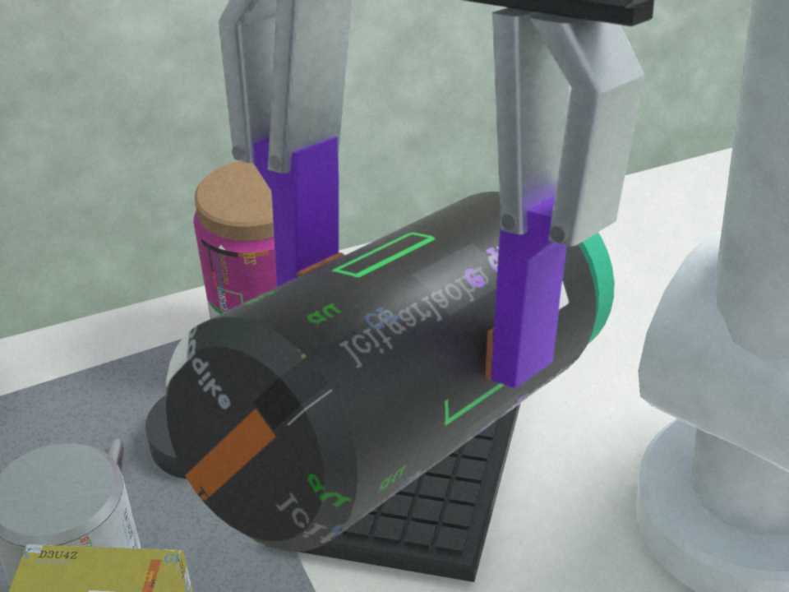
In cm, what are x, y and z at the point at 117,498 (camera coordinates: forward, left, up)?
(71.8, 14.8, -10.8)

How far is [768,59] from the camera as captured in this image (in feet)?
1.972

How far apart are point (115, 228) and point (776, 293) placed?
0.786m

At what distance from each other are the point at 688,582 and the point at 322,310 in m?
0.494

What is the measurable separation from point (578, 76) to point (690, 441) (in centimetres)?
53.5

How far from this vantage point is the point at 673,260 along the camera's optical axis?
102.4 centimetres

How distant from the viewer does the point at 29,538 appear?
697 mm

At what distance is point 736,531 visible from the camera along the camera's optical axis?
0.775 meters

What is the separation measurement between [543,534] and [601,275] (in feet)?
1.351

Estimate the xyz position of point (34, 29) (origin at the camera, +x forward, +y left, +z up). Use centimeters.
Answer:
(115.3, 30.8, 22.8)

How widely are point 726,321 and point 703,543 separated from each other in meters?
0.144

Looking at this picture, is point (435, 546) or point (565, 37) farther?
point (435, 546)

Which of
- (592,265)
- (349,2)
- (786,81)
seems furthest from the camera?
(786,81)

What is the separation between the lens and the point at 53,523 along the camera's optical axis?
70.3cm

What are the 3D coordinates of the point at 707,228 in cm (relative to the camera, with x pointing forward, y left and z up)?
(105.2, -24.4, 5.2)

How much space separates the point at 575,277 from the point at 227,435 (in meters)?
0.129

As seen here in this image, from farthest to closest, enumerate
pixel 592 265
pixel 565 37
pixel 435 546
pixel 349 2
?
pixel 435 546, pixel 592 265, pixel 349 2, pixel 565 37

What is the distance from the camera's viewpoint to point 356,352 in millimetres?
349

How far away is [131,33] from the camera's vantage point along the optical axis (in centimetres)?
118.6

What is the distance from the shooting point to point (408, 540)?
2.634 feet

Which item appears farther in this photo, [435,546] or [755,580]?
[435,546]

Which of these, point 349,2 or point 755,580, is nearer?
point 349,2

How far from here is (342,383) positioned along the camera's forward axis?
0.340m
